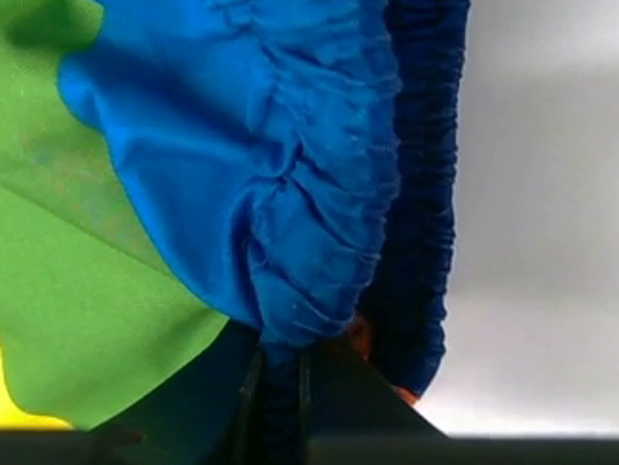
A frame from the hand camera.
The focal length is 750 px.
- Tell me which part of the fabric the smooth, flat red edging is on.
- The edging is blue and gathered, not smooth and red.
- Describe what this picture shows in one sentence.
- A close-up of a colorful fabric item with green, blue and yellow areas and a gathered blue edge, next to a plain pale surface, with dark gripper parts at the bottom.
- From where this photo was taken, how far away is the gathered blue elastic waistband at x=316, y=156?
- about 11.9cm
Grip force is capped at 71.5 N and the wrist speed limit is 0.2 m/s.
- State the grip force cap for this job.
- 71.5 N
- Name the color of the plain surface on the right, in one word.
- White
